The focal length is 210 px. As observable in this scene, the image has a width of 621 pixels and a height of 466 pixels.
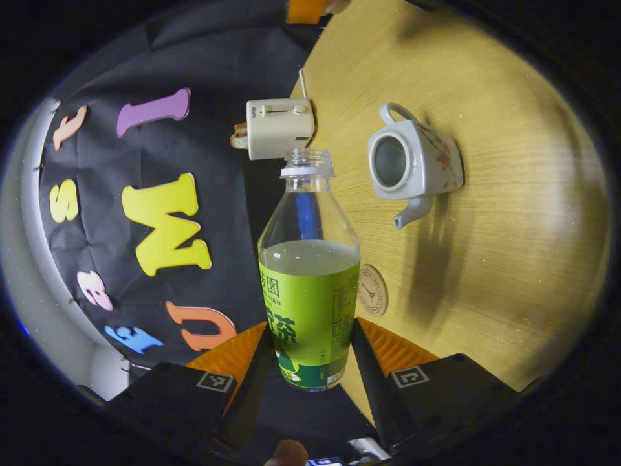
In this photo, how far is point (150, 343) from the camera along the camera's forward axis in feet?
1.97

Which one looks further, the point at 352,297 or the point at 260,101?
the point at 260,101

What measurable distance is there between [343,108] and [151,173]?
61.1 centimetres

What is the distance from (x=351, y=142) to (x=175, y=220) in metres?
0.56

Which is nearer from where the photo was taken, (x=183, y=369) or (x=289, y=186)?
(x=183, y=369)

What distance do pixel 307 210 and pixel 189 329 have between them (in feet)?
2.70

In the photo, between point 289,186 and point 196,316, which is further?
point 196,316

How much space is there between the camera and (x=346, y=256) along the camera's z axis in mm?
101

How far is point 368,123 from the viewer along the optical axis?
0.750 ft

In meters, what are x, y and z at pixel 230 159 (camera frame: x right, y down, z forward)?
(-0.242, -0.255, 0.562)

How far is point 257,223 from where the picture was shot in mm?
602

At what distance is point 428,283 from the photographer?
17.4 cm

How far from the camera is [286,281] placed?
0.312ft

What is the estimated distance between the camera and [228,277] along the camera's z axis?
61.3 centimetres

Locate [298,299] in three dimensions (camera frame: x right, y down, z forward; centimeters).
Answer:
(-0.6, 3.6, 9.5)

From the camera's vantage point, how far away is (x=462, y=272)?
133mm

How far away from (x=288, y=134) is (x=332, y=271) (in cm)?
38.9
